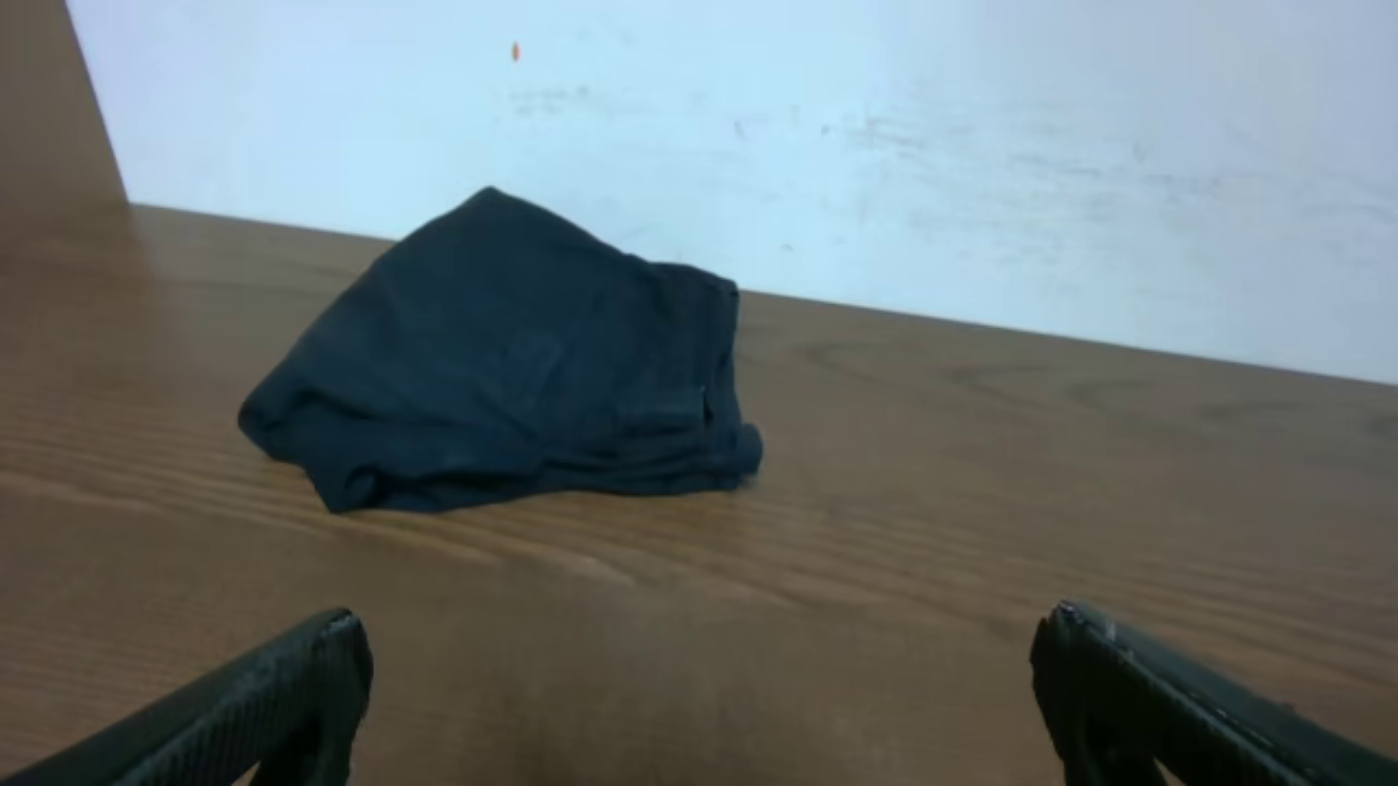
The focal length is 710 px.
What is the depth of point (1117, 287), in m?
0.587
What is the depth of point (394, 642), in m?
0.277
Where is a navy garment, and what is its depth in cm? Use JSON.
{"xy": [507, 372], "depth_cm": 40.3}
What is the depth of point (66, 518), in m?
0.309
